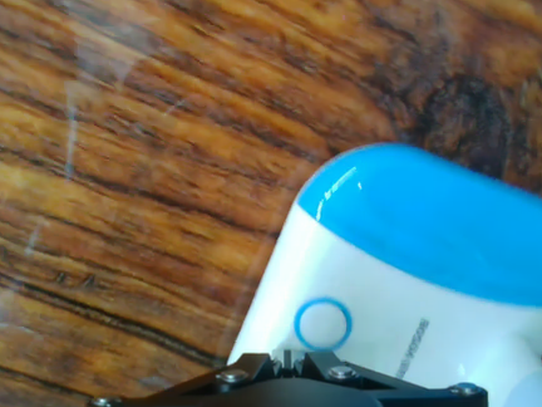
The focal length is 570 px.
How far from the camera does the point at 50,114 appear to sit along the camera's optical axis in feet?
0.777

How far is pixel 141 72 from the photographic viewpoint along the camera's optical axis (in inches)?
9.35

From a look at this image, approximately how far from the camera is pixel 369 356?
258 mm

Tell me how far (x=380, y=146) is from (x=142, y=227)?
0.113m

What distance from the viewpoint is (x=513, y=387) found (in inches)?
9.84

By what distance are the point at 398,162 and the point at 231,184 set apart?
7.5cm

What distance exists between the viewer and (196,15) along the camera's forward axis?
234 millimetres

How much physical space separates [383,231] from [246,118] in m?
0.078

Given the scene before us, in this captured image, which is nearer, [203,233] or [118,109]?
[118,109]

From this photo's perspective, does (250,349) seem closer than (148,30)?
No

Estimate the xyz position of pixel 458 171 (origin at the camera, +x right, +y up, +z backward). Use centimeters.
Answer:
(8.6, 1.5, -25.5)

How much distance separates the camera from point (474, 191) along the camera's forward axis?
256mm

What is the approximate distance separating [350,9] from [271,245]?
112 mm

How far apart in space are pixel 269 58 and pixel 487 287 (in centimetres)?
14.4

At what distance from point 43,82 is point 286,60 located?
0.099 meters

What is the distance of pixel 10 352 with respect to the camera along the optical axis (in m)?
0.266

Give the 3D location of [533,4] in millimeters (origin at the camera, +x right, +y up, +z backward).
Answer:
(121, 92, -256)

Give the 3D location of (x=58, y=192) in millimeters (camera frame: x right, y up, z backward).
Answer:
(-90, 5, -247)

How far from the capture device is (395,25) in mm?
248

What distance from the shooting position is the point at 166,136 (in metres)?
0.247
